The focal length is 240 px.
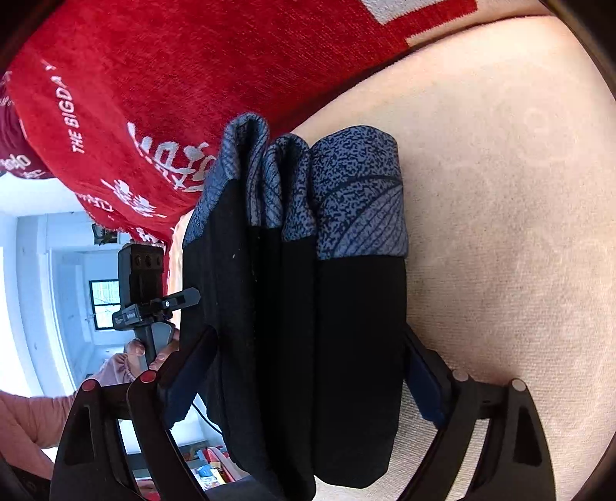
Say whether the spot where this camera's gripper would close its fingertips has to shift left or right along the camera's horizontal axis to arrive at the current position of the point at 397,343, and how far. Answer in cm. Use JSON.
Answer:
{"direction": "right", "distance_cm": 3.4}

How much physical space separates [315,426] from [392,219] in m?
0.085

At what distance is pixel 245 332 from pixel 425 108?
133mm

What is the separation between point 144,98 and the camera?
4.78 inches

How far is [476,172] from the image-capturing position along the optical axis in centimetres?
7.5

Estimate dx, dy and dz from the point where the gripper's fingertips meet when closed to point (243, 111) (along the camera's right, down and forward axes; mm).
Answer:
(-46, -150, 19)

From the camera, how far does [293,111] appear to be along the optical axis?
0.151 m

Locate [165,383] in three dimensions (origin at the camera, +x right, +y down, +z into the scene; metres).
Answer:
(-0.048, 0.042, 0.064)

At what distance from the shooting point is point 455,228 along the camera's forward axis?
85mm

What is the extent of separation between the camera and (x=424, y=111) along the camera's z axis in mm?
90

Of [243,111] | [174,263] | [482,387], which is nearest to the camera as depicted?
[482,387]

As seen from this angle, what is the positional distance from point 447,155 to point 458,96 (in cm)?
3.3

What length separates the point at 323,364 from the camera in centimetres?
7.9

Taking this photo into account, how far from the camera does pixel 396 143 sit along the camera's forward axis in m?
0.090

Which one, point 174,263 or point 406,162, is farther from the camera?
point 174,263

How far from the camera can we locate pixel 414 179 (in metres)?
0.100

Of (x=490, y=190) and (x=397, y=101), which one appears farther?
(x=397, y=101)

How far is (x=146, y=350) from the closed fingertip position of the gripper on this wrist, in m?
0.259

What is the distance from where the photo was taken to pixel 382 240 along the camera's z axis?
0.078 meters

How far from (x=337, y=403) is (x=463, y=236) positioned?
82 mm

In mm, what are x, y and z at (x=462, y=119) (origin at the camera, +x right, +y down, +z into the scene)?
(72, -64, 75)

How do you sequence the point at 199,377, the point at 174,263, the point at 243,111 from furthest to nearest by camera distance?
the point at 174,263, the point at 243,111, the point at 199,377

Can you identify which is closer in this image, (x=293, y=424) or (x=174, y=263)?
(x=293, y=424)

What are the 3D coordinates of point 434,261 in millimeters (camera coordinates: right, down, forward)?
(57, 0, 93)

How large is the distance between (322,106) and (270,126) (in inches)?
1.91

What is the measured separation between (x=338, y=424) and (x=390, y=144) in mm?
114

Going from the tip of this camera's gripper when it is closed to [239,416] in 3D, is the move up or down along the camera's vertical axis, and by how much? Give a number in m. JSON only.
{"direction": "down", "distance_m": 0.034}
